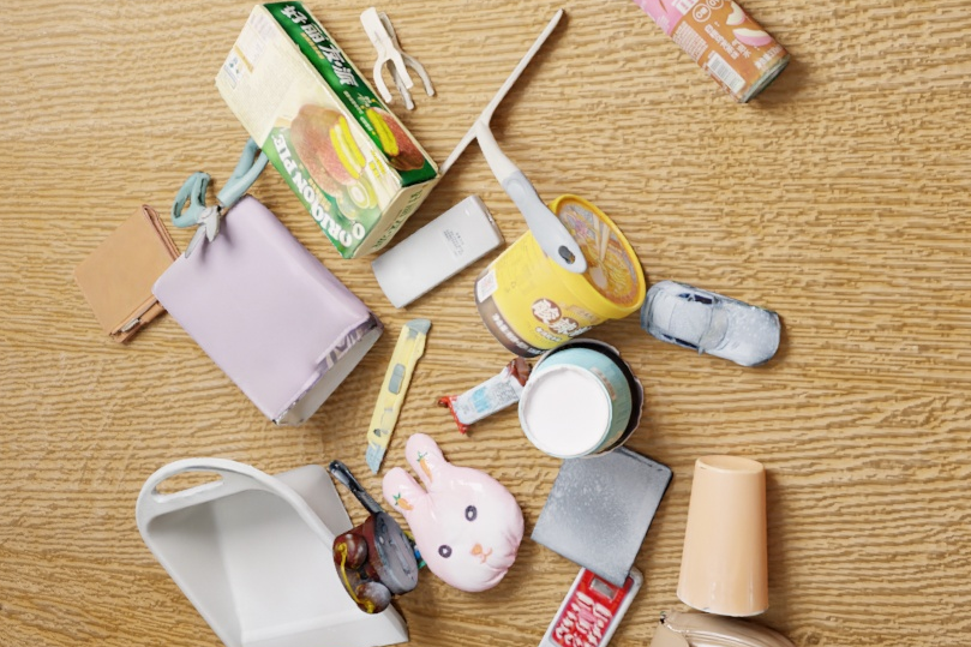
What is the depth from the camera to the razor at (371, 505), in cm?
113.3
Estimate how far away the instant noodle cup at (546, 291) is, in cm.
98.0
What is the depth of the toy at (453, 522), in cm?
108.4
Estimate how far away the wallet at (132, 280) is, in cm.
122.6
